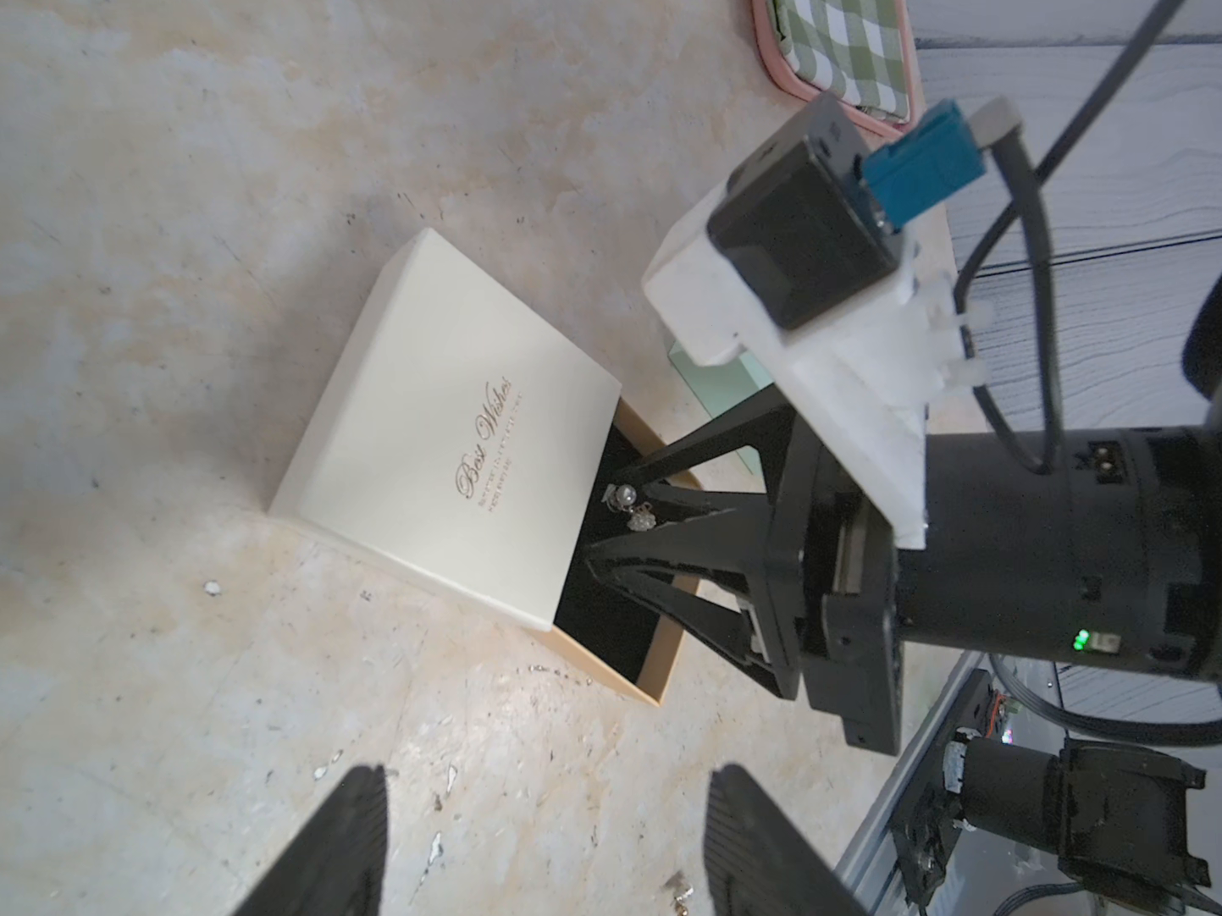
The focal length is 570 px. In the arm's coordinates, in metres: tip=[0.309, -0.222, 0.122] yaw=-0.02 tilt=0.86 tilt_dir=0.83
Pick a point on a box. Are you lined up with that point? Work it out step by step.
Box: at (457, 435)
Where the gripper would land if it went straight down: (326, 669)
Offset right in the image ~ 0.025 m
Offset up in the image ~ 0.068 m
Image right, in the arm's axes = (cos(yaw), sin(yaw)) = (cos(-0.02), sin(-0.02)) = (1.000, -0.020)
Image up, in the arm's axes = (-sin(yaw), cos(yaw)) = (0.020, 1.000)
Move = offset right * image right + offset up * image up = 0.025 * (1.000, -0.020) + 0.068 * (0.020, 1.000) = (0.026, 0.068) m
Goal = tip + move = (0.309, -0.222) + (0.026, 0.068) = (0.335, -0.154) m
Distance to move = sqrt(0.026**2 + 0.068**2) = 0.073 m
Lined up (within 0.02 m)? 0.073 >= 0.02, so no
